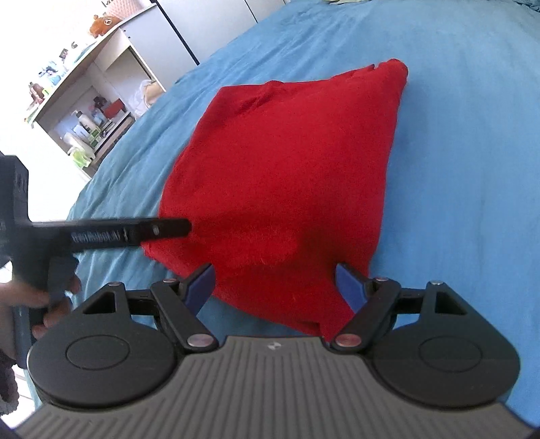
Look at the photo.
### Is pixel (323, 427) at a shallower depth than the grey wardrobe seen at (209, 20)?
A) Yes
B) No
A

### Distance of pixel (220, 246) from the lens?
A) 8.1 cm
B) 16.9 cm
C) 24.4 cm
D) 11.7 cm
B

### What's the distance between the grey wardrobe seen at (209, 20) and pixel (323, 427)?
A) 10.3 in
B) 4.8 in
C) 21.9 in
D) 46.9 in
D

